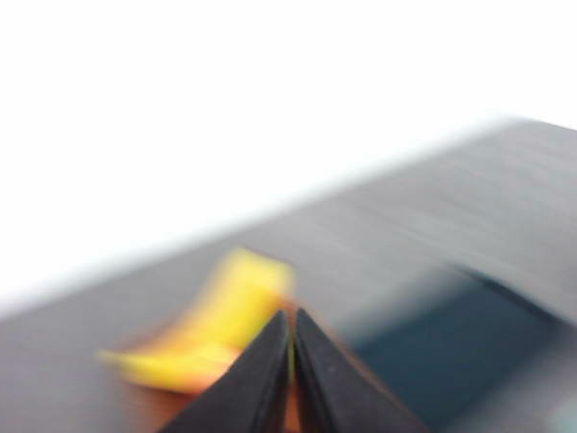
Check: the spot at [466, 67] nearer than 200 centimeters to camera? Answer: yep
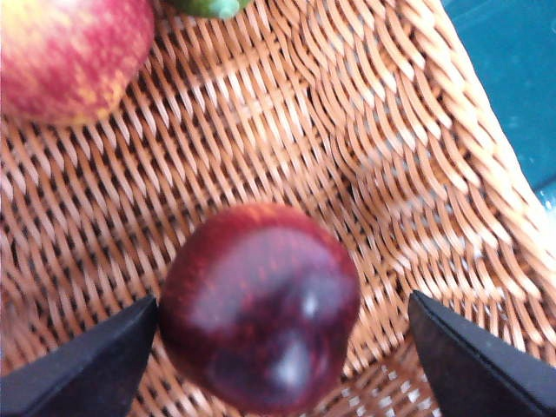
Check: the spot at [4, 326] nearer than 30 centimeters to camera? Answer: yep
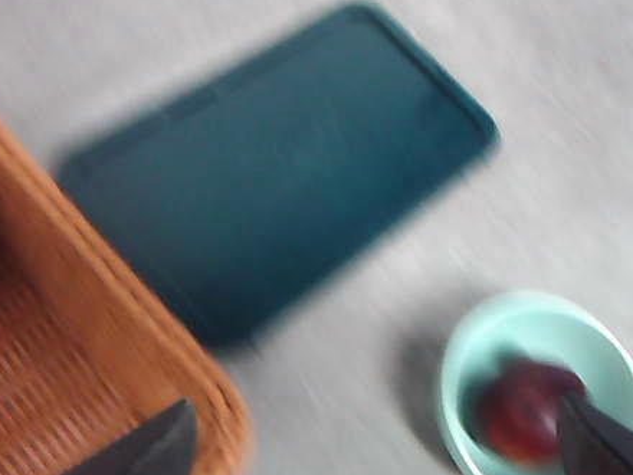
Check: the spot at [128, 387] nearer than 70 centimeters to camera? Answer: yep
